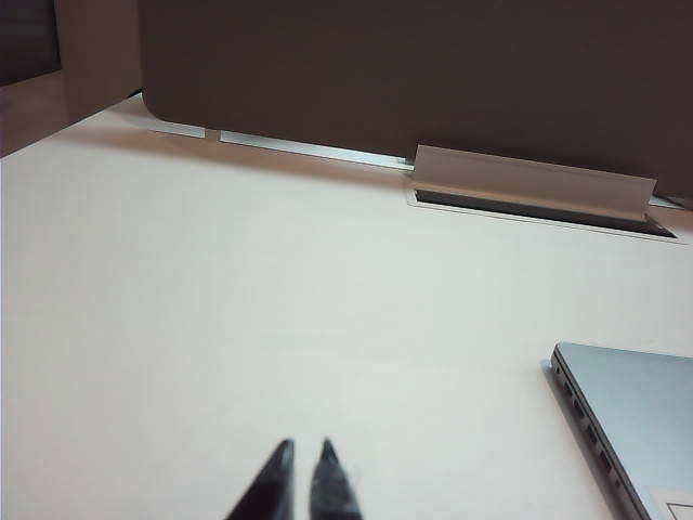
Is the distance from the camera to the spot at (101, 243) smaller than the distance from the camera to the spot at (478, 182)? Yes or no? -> Yes.
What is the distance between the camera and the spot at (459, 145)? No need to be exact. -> 77 cm.
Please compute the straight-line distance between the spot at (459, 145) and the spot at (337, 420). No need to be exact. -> 56 cm.
